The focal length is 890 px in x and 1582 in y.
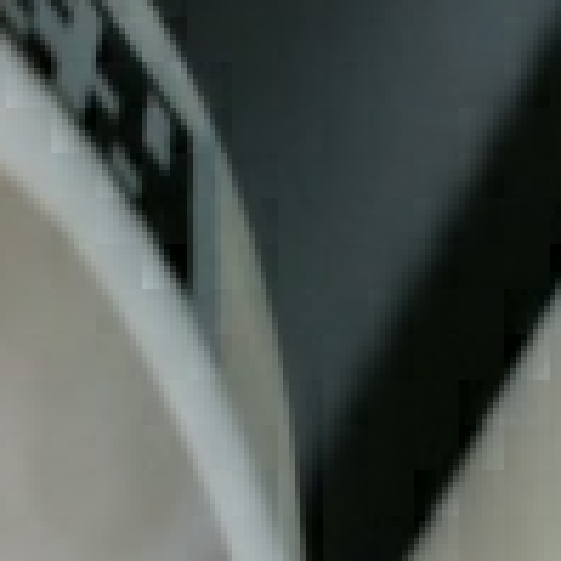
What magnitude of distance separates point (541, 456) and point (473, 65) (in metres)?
0.032

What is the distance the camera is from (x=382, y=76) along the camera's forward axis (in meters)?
0.125

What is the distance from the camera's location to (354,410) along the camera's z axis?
0.139 meters

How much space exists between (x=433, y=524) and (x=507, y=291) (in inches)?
0.90

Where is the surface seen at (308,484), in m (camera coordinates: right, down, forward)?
(0.004, 0.018, 0.141)

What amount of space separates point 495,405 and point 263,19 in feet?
0.160

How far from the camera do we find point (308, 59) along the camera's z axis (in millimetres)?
123

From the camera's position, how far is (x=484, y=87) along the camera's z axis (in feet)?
0.417

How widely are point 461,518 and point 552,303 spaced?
0.023m

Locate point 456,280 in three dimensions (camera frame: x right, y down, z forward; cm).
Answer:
(2.6, 0.0, 13.5)

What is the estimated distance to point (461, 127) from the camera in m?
0.128

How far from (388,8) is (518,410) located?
3.8 centimetres

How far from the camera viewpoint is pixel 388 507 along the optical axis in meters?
0.144

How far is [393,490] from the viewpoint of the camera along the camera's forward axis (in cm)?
14.4

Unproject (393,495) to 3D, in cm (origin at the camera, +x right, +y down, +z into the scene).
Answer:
(1.8, 1.9, 14.4)

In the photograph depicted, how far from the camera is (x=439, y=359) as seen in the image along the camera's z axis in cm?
13.8

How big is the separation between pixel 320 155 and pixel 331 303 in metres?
0.014

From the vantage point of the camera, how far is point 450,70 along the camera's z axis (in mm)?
126
